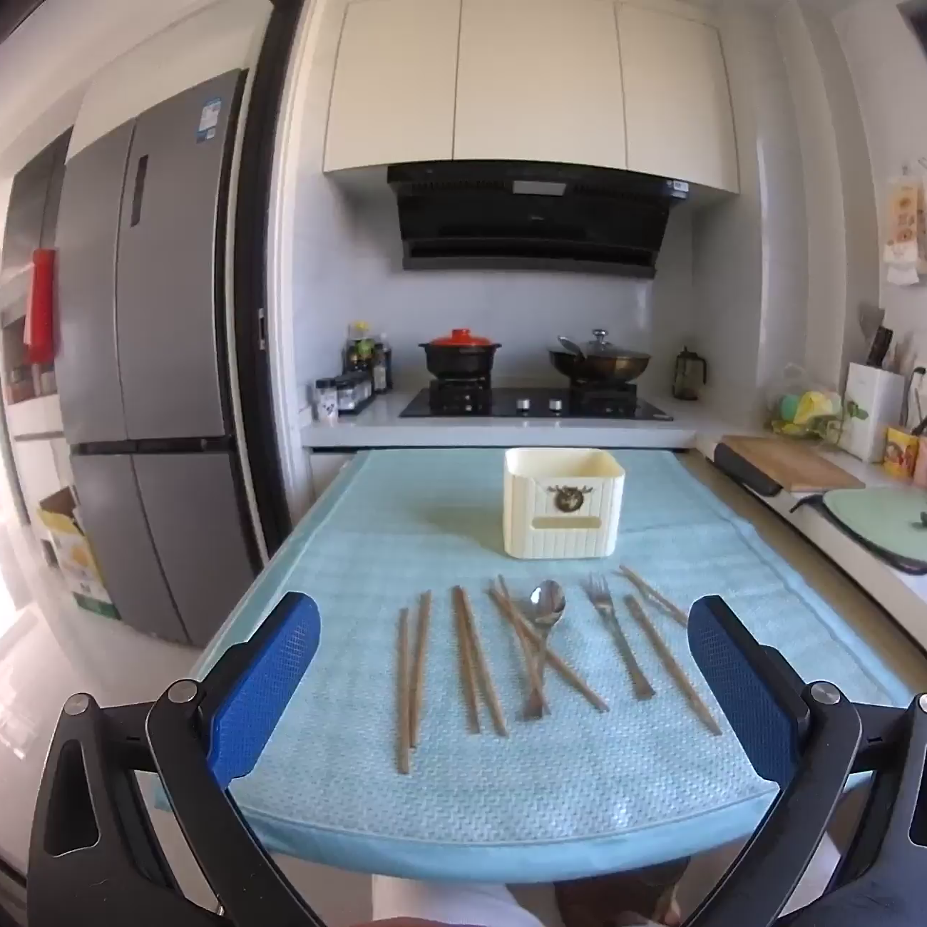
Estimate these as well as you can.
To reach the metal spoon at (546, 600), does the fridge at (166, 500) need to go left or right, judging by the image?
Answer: right
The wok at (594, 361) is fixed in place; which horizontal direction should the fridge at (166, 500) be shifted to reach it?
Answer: right
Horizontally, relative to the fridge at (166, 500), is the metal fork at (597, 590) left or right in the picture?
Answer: right
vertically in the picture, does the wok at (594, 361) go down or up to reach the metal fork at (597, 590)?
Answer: down
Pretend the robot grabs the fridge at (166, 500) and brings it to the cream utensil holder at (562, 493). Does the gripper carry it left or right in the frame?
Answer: right
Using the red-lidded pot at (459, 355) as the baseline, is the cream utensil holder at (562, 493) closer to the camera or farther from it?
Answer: closer
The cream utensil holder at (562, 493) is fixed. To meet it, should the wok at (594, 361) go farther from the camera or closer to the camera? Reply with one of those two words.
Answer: closer
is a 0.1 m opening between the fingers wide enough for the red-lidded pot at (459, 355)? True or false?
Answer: false
